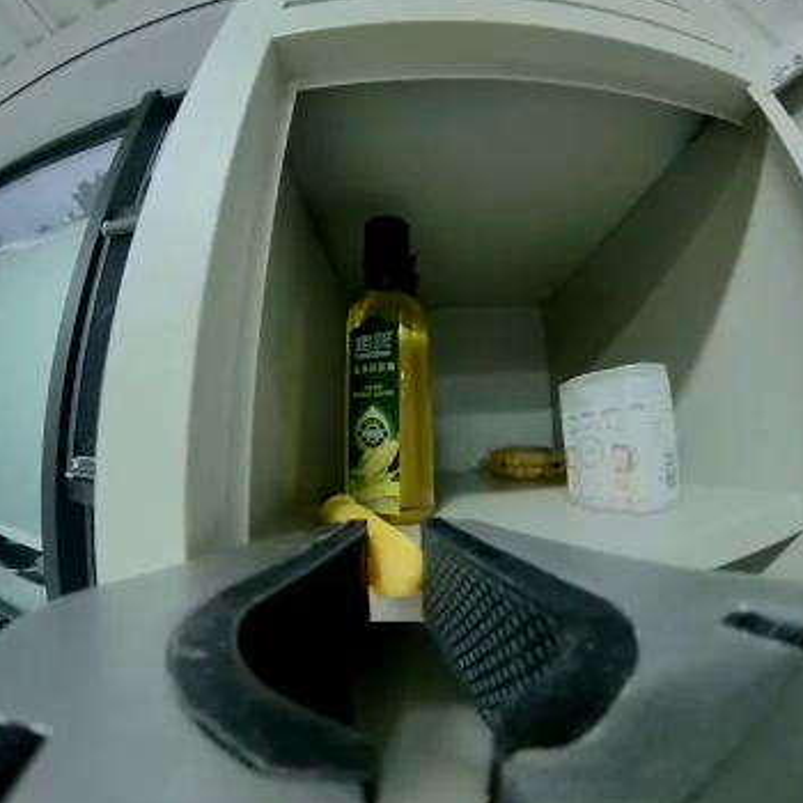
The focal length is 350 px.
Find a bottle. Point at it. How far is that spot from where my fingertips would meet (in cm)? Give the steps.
Where the fingertips would meet: at (410, 513), depth ≈ 11.0 cm
Bottle: at (391, 402), depth ≈ 20.5 cm
Ahead = object depth − fingertip depth = 20.5 − 11.0 = 9.5 cm
Right of the fingertips ≈ -0.5 cm
Down from the fingertips ≈ -2.4 cm
Total distance = √(ahead² + right² + down²) = √(9.5² + (-0.5)² + (-2.4)²) = 9.8 cm
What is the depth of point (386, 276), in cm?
23.5
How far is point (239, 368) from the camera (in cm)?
9.9
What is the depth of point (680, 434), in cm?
21.8
